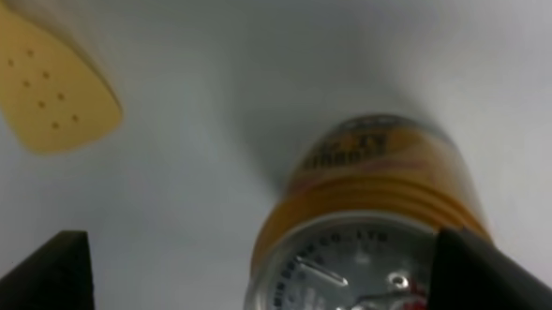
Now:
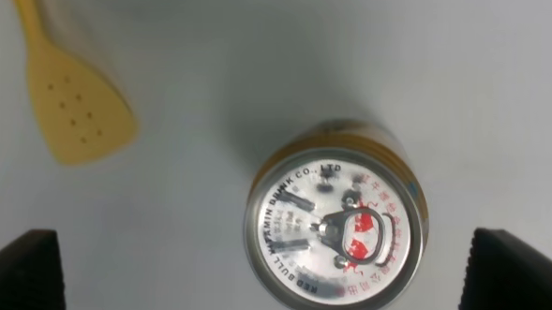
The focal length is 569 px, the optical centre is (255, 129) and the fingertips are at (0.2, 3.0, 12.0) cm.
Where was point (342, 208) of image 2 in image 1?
[385, 290]
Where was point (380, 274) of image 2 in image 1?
out of view
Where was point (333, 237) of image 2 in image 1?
out of view
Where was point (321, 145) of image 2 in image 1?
[360, 206]
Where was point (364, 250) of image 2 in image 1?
out of view
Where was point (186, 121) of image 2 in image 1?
[182, 107]
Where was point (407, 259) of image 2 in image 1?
out of view
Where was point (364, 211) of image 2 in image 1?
[417, 298]
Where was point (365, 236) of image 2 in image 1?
out of view
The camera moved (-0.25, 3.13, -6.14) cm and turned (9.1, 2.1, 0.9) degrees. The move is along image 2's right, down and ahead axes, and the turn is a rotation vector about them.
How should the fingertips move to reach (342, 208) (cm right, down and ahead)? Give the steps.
Same point in image 1: (385, 290)
Lens distortion: small
Without the rotation = (385, 290) rotated by (-9.1, -2.1, -0.9) degrees = (374, 389)
Disparity in y = 389 - 208 = 181 px
Pixels from centre = 389 - 129 = 260 px
Depth = (focal length * move down - pixels from centre * move ahead) / disparity = (569 * 3.13 - 260 * (-6.14)) / 181 = (1780.97 - (-1596.4)) / 181 = 3377.37 / 181 = 18.7 cm
Right of the camera = (x - centre x) * depth / focal length = (342 - 255) * 18.7 / 569 = 2.9 cm
Down from the camera = (y - centre y) * depth / focal length = (208 - 129) * 18.7 / 569 = 2.6 cm
From the fingertips = (right, down, depth) - fingertips = (2.9, 2.6, 18.7) - (0.2, 3.0, 12.0) = (2.7, -0.4, 6.7) cm
Between the fingers? no
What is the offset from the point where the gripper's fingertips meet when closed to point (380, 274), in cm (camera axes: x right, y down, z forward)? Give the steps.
Same point in image 1: out of view, so can't triangulate
Depth ~ 18.6 cm
Right of the camera = (x - centre x) * depth / focal length = (380 - 255) * 18.6 / 569 = 4.1 cm
Down from the camera = (y - centre y) * depth / focal length = (274 - 129) * 18.6 / 569 = 4.7 cm
From the fingertips = (right, down, depth) - fingertips = (4.1, 4.7, 18.6) - (0.2, 3.0, 12.0) = (3.9, 1.7, 6.6) cm
Between the fingers? no
